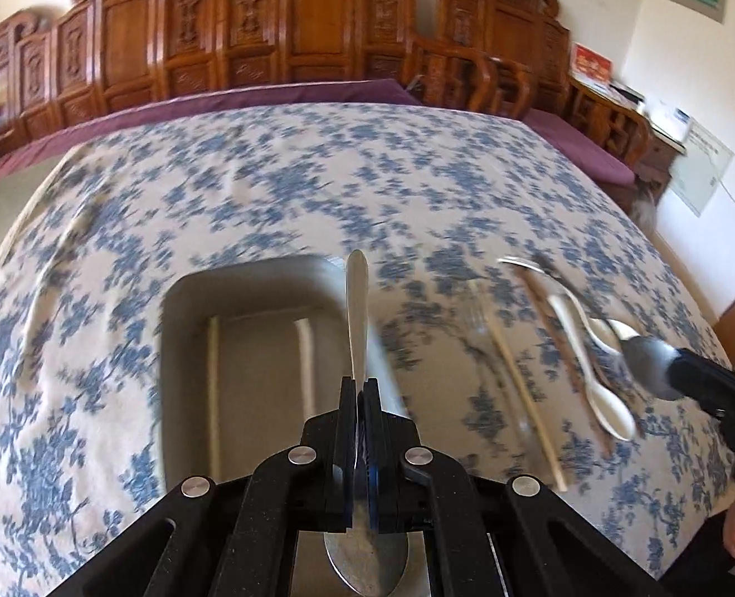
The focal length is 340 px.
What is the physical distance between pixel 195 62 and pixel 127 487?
4.171 feet

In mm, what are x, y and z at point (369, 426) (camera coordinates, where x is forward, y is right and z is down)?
(92, 1, 36)

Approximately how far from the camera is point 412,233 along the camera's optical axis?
1.107 ft

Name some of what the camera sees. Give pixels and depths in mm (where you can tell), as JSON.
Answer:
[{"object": "desk", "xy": [54, 314]}, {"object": "metal spoon", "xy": [358, 326]}, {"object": "brown chopstick", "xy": [554, 335], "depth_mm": 274}, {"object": "pale chopstick", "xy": [214, 398], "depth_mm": 201}, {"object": "grey tray", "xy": [183, 370], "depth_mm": 190}, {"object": "white spoon", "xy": [607, 407], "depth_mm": 222}]

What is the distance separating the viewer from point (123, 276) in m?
0.259

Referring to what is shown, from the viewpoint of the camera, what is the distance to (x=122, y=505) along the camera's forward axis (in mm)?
143

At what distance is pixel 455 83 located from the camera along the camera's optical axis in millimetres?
799

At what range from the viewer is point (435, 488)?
0.219ft

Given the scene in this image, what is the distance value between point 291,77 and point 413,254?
106.5cm

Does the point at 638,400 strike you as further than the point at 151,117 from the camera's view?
No

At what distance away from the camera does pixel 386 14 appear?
934mm

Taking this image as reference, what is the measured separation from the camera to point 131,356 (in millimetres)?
212

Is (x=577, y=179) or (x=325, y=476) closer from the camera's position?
(x=325, y=476)

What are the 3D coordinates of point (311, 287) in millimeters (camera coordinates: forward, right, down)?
(239, -40, -8)

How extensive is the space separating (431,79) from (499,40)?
540 mm

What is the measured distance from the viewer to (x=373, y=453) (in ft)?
0.267

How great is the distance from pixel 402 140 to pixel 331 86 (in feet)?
2.347

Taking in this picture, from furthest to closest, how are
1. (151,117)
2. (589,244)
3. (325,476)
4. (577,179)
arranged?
(151,117), (577,179), (589,244), (325,476)
